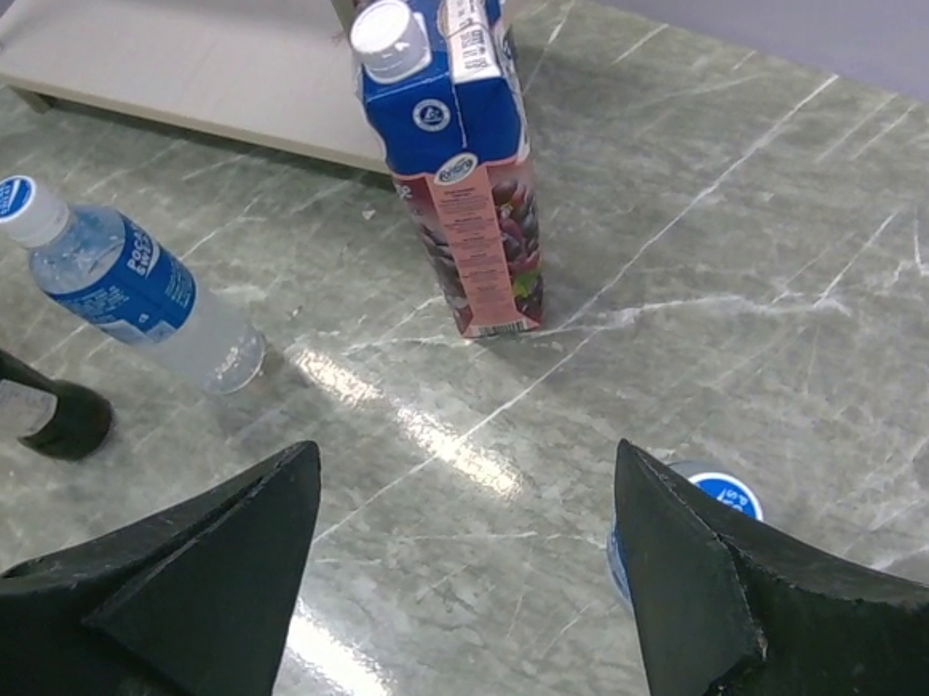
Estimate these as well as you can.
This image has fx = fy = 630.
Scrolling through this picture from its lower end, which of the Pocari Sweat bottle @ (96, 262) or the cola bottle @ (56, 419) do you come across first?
the cola bottle
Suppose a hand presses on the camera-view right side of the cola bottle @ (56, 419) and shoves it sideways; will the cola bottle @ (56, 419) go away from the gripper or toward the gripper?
away from the gripper
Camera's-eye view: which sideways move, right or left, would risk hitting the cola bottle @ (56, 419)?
left
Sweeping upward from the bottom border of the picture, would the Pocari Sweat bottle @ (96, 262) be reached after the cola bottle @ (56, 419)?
yes
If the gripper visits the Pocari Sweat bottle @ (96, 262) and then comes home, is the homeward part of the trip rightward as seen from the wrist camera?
yes
